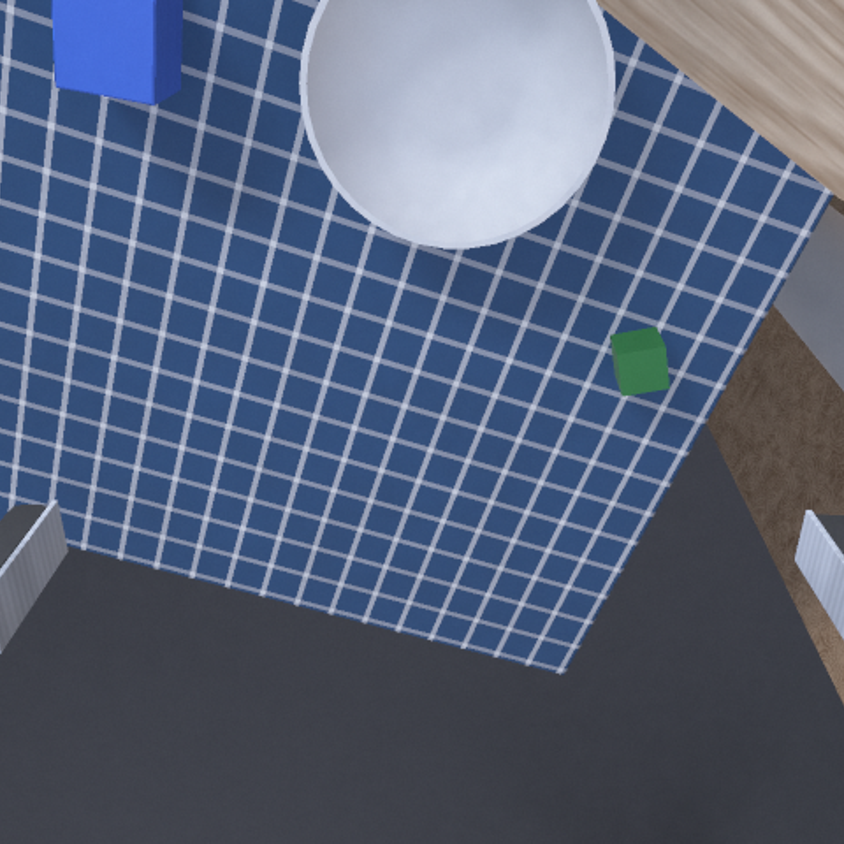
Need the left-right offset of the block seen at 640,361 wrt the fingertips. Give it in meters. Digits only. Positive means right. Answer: +0.103
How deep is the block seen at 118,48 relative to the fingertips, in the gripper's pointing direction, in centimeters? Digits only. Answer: 28.9
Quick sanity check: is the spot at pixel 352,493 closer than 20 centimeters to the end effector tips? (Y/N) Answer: N
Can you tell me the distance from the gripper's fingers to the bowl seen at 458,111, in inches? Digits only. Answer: 12.8
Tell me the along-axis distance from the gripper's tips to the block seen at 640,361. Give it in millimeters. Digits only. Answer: 310
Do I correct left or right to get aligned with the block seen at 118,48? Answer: left
